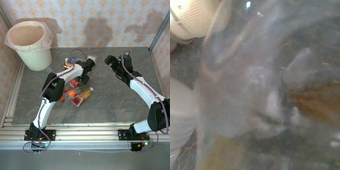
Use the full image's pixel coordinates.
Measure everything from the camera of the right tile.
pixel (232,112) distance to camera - 10.4 cm
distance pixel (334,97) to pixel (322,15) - 3.5 cm
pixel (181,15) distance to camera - 7.1 cm
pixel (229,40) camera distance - 10.1 cm
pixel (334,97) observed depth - 9.1 cm
